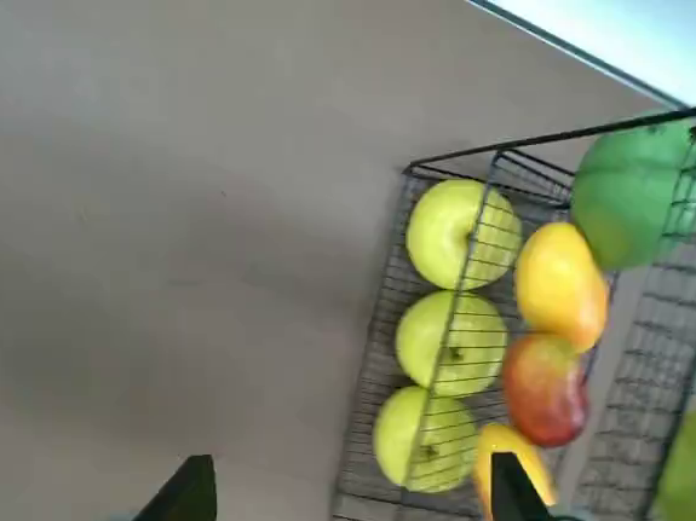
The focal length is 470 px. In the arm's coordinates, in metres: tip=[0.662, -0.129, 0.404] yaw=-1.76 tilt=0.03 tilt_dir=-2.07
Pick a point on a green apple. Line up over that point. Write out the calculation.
Green apple: at (442, 456)
Where the gripper would land: (365, 296)
Gap right in the picture ≈ 0.076 m
Gap up in the picture ≈ -0.153 m
Picture right, in the arm's axes = (cos(yaw), sin(yaw)) = (cos(-1.76), sin(-1.76)) = (-0.188, -0.982)
Picture up, in the arm's axes = (-sin(yaw), cos(yaw)) = (0.982, -0.188)
Move = gap right × picture right + gap up × picture up = 0.076 × (-0.188, -0.982) + (-0.153) × (0.982, -0.188) = (-0.165, -0.046) m
New position = tip + move = (0.662, -0.129) + (-0.165, -0.046) = (0.497, -0.175) m
Distance to move = √((-0.165)² + (-0.046)²) = 0.171 m
Lined up before moving (within 0.02 m)? 0.171 ≥ 0.02, so no
